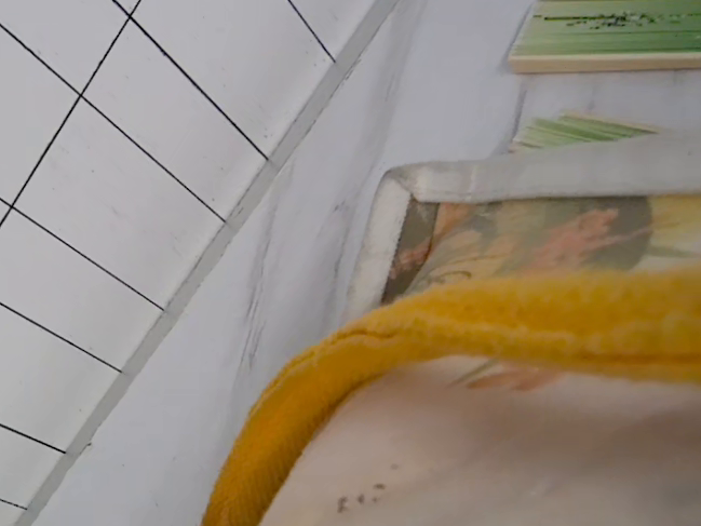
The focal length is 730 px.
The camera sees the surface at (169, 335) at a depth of 50.9 cm.
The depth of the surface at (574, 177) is 39.5 cm.
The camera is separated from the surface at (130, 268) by 51.6 cm.
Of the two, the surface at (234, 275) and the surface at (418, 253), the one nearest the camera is the surface at (418, 253).
